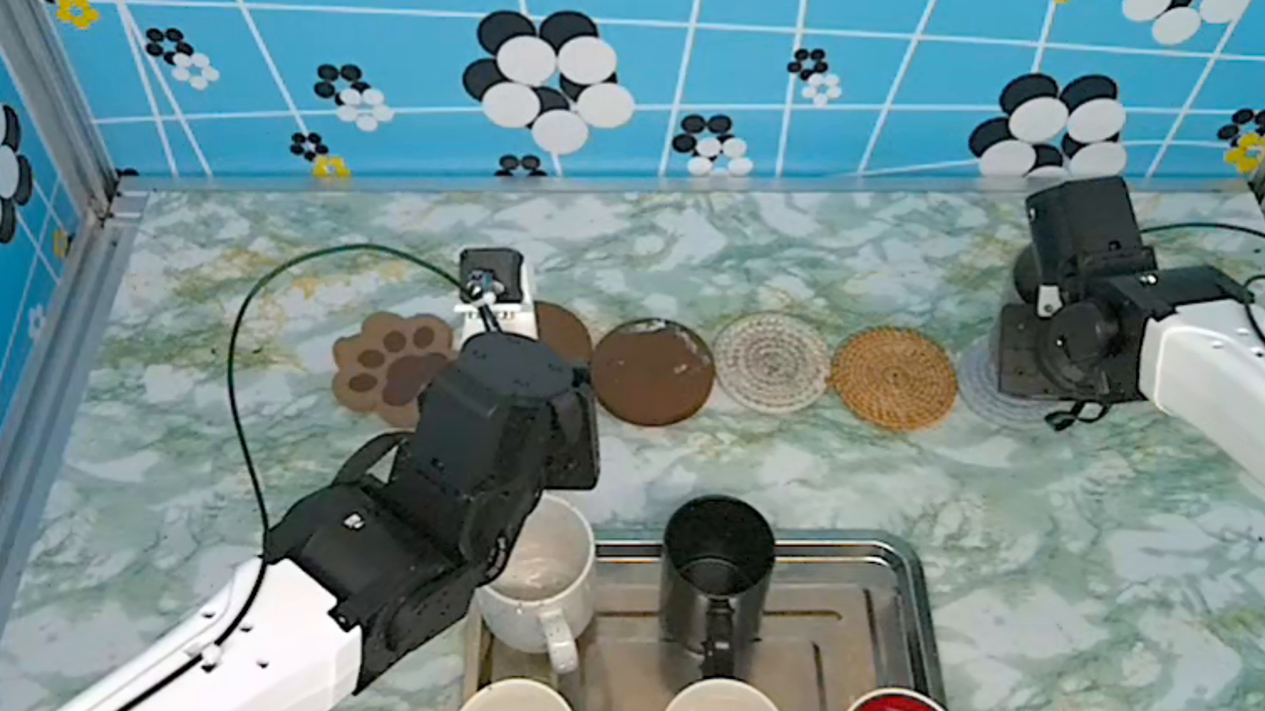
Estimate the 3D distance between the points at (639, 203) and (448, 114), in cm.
20.6
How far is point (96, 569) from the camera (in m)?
0.971
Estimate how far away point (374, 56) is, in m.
1.161
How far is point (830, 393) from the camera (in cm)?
106.9
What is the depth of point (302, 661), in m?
0.516
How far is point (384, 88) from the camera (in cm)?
118.6
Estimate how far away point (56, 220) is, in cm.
121.3
